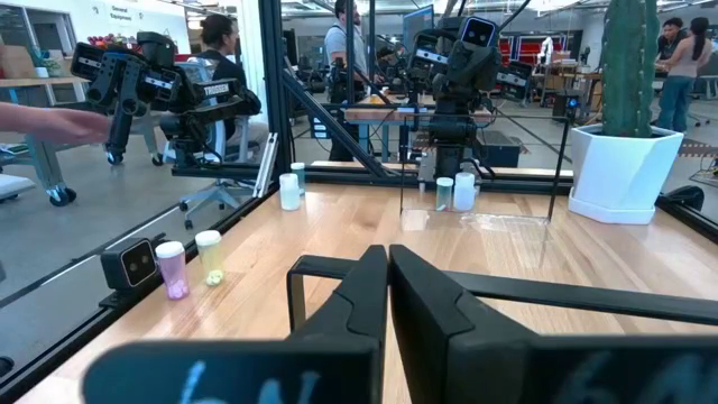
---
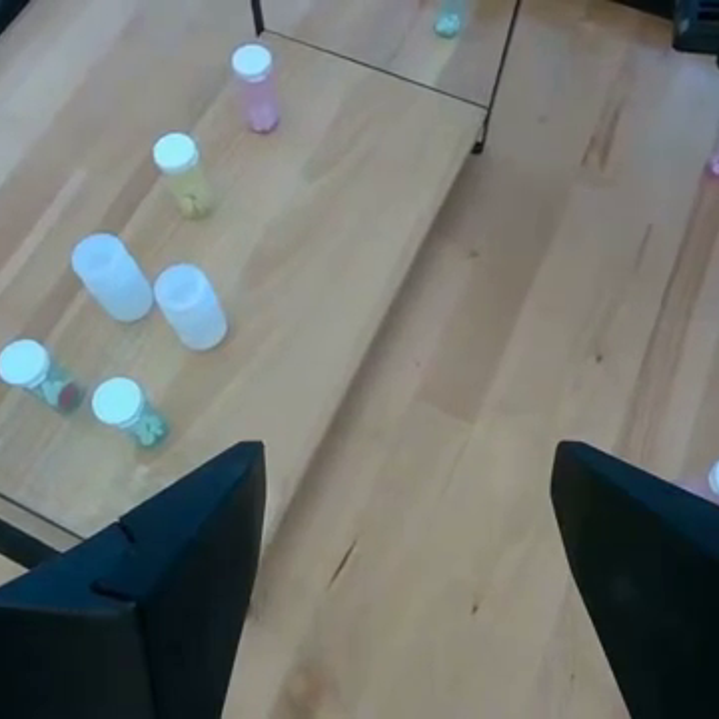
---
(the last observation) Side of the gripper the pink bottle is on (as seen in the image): left
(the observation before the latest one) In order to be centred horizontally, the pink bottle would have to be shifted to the right.
